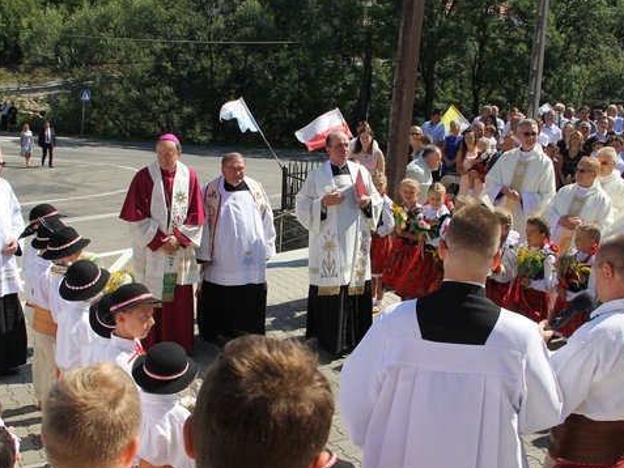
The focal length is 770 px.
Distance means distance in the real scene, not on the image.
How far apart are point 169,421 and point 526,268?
4.35 meters

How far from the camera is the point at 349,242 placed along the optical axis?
761 centimetres

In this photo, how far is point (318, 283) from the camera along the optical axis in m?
7.63

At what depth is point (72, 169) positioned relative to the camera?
89.3ft

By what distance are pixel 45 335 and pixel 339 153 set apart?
321 cm

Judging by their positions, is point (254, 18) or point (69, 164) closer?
point (69, 164)

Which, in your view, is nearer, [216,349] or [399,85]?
[216,349]

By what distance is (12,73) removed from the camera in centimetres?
6027

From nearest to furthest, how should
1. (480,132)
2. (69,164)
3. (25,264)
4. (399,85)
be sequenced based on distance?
(25,264)
(399,85)
(480,132)
(69,164)

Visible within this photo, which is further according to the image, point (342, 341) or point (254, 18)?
point (254, 18)

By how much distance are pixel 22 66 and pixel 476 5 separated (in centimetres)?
3064

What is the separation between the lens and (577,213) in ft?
27.1

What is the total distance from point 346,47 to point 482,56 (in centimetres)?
714

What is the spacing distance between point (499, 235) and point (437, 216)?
502 cm

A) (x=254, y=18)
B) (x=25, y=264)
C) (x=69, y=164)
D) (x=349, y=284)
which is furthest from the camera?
(x=254, y=18)

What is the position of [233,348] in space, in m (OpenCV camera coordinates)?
(-0.18, 0.26, 1.77)

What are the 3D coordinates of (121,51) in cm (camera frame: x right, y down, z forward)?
(-1002, -956, 4126)

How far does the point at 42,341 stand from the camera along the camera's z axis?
5912 mm

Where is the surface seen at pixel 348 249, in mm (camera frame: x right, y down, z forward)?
(362, 150, 7608)

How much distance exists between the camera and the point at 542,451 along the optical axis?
572 centimetres

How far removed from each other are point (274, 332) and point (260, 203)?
4.70ft

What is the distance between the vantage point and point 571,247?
7962 millimetres

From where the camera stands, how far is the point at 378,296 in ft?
31.3
